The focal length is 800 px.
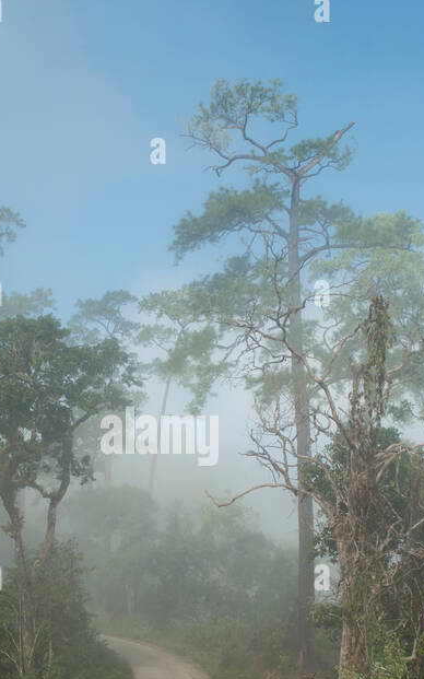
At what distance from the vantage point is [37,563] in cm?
2499

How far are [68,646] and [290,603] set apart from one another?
1665 centimetres

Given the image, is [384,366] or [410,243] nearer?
[384,366]

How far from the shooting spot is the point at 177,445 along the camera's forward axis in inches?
2726

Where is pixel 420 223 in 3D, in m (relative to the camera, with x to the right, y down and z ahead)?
(8.01, -4.29, 32.96)

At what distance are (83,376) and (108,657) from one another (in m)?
11.1

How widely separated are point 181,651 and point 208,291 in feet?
54.7

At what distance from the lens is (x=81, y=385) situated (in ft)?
81.2

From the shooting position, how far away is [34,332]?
80.9 feet

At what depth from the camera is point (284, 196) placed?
3248 centimetres

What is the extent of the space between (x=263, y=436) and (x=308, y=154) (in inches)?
664

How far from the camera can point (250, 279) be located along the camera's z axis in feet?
108

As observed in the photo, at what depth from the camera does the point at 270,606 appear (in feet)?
134

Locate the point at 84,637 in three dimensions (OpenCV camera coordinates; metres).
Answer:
(-4.46, 10.44, 26.61)

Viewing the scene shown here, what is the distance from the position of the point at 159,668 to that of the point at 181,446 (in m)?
45.1

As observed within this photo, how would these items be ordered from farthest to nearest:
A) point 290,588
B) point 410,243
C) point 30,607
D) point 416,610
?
point 290,588, point 410,243, point 30,607, point 416,610

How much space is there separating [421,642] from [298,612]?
16.8 meters

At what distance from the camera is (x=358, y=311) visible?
3253 cm

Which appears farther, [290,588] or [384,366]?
[290,588]

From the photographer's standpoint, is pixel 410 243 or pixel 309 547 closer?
pixel 309 547

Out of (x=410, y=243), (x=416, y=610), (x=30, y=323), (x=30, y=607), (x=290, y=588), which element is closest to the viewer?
(x=416, y=610)

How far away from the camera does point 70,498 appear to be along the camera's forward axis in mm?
60896

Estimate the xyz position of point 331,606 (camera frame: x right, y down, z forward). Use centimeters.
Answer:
(263, 579, 1690)
